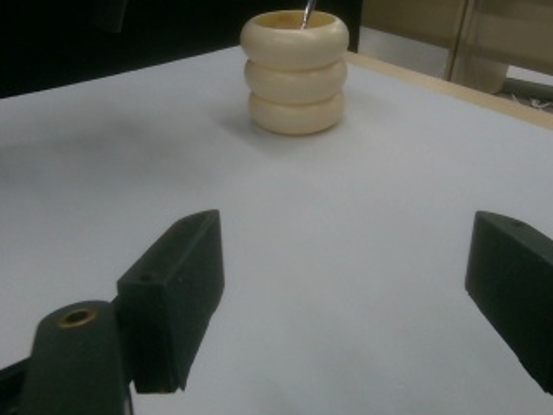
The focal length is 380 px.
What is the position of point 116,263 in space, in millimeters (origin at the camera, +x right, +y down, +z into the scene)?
(-104, 37, 257)

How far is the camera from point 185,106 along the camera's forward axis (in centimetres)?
44.6

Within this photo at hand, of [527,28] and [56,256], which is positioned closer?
[56,256]

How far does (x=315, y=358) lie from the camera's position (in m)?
0.195

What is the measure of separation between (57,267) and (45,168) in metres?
0.137

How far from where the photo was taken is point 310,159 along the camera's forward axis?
0.344 metres

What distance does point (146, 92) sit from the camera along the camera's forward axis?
0.483 metres

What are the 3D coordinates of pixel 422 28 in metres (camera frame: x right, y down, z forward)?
(0.678, -0.830, 1.679)

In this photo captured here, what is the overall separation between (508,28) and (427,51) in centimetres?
64.9

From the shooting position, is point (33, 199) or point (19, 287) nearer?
point (19, 287)

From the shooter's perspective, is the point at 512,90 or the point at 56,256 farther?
the point at 512,90

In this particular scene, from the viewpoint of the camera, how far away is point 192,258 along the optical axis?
8.1 centimetres

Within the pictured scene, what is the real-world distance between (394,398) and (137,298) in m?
0.153

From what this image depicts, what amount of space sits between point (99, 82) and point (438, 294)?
0.496 meters

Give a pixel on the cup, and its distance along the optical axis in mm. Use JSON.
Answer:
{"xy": [294, 73], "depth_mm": 339}

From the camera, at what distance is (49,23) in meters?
0.748

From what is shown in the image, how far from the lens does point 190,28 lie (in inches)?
37.45

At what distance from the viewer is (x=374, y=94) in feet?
1.488
